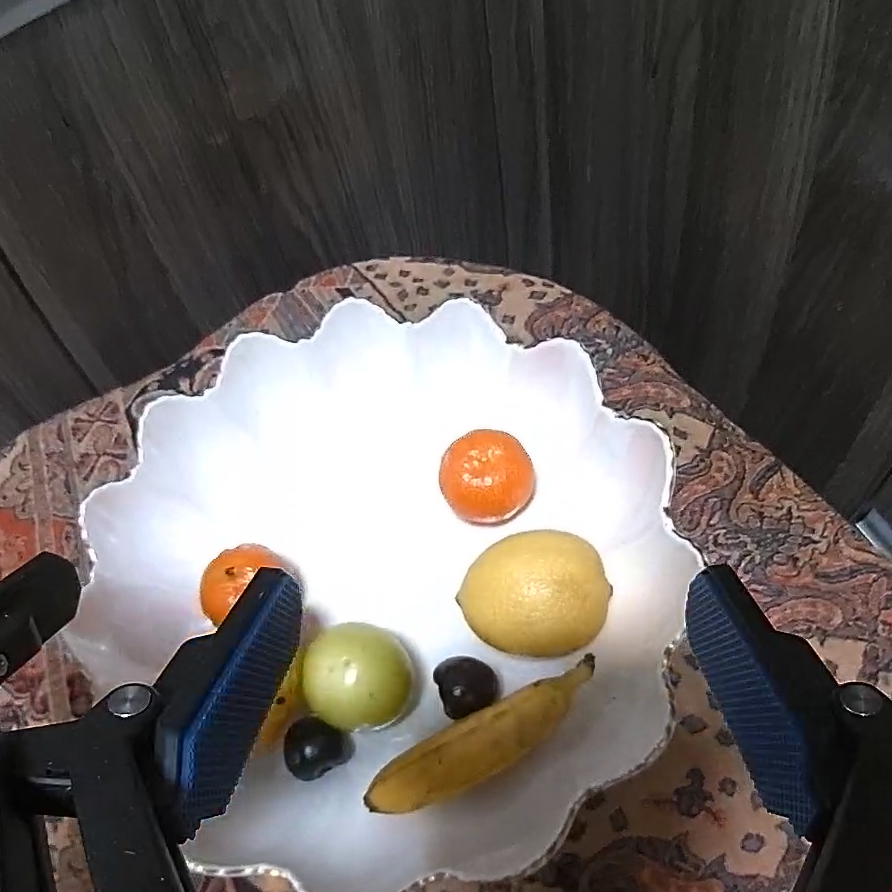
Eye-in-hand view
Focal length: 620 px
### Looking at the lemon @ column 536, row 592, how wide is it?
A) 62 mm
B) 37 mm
A) 62 mm

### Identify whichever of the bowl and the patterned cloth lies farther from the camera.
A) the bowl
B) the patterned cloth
A) the bowl

